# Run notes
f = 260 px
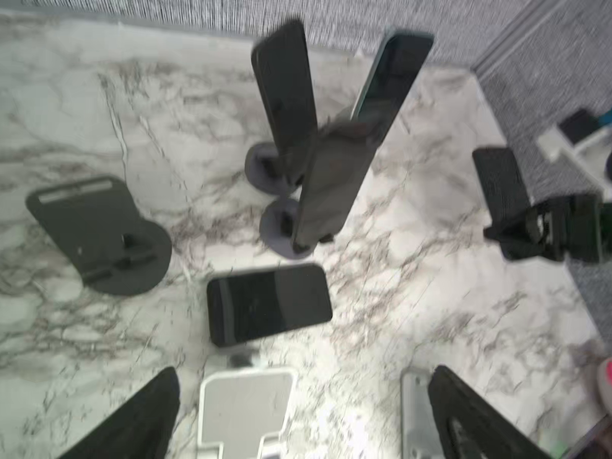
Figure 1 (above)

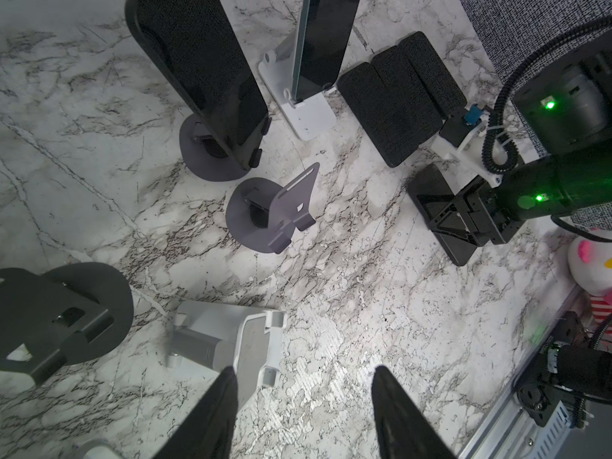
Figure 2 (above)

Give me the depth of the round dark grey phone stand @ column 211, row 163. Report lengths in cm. 29.6 centimetres
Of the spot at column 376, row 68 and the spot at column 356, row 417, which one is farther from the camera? The spot at column 376, row 68
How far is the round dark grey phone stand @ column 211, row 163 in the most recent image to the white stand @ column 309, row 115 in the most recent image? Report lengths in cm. 14.2 centimetres
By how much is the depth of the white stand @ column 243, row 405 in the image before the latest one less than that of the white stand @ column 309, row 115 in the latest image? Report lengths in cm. 16.7 centimetres
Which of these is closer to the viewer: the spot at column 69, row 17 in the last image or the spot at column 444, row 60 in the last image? The spot at column 69, row 17 in the last image
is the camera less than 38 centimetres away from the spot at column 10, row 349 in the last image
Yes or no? Yes
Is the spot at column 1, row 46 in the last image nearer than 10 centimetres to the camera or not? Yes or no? No
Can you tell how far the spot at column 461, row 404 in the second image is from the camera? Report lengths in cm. 35.6 centimetres
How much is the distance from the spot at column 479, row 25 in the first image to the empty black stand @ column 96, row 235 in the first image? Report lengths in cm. 80.8 centimetres
